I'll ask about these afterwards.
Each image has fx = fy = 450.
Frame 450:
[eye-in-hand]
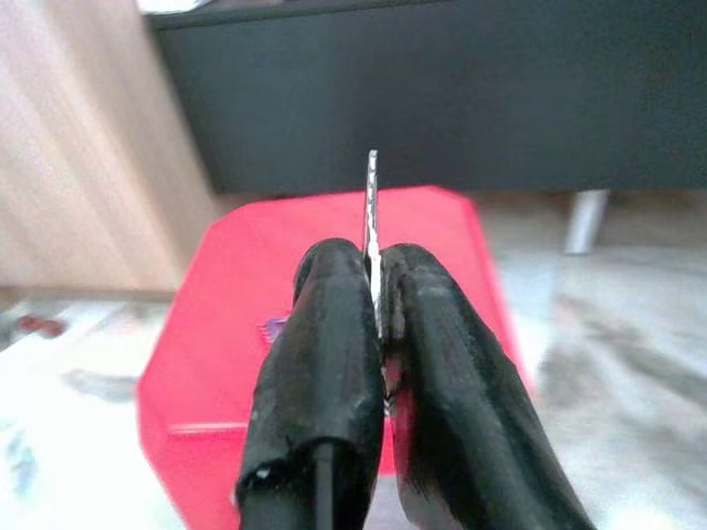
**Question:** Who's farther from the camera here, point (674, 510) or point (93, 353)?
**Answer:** Point (93, 353).

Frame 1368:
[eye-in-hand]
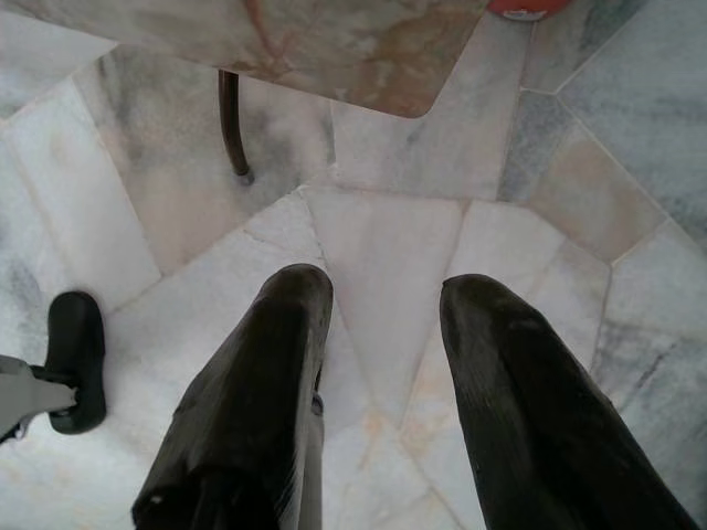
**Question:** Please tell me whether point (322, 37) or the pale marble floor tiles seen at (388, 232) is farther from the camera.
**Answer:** The pale marble floor tiles seen at (388, 232).

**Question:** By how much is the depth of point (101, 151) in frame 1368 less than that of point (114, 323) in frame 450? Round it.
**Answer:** 14 inches.

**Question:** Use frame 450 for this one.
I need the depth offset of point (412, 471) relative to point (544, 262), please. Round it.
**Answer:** -35 inches.

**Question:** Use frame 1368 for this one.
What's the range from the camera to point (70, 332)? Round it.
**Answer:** 24 inches.

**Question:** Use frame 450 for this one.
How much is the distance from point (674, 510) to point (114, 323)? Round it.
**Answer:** 41 inches.

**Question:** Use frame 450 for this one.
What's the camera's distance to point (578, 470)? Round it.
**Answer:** 25 inches.

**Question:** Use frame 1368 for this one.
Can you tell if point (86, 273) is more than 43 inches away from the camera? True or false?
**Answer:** False.

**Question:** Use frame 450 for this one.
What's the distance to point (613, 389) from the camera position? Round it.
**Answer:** 29 inches.

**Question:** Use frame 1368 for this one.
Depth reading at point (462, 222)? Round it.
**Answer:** 26 inches.

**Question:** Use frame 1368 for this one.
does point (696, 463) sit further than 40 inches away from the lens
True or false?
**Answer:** False.

